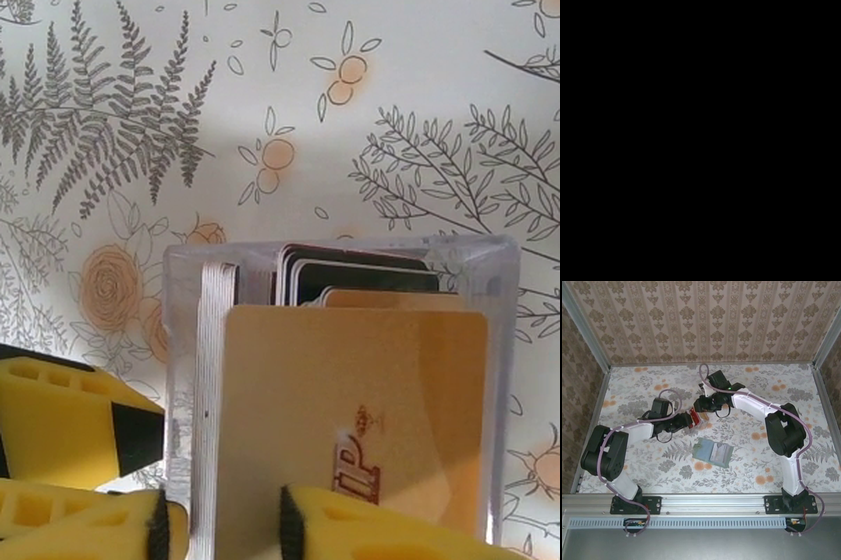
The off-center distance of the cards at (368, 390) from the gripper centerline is 2.6 cm to the right.
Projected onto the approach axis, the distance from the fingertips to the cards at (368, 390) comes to 1.4 cm.
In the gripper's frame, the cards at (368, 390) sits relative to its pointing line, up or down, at 1.5 cm up.
